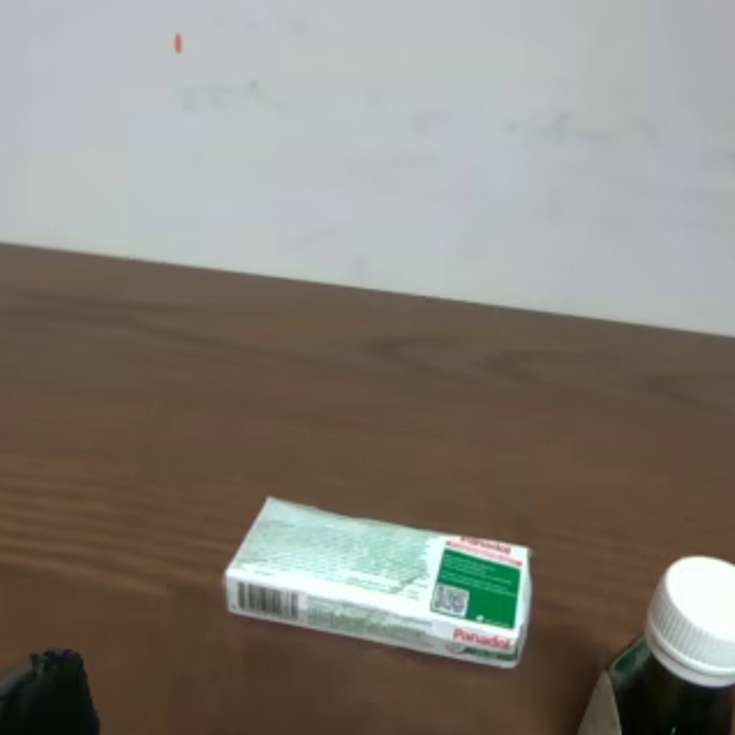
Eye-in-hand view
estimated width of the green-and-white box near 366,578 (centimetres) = 4.9
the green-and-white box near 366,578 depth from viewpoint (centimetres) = 30.5
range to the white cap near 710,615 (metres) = 0.195
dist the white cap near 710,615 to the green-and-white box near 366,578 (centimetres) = 14.9
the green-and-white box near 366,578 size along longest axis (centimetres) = 12.2
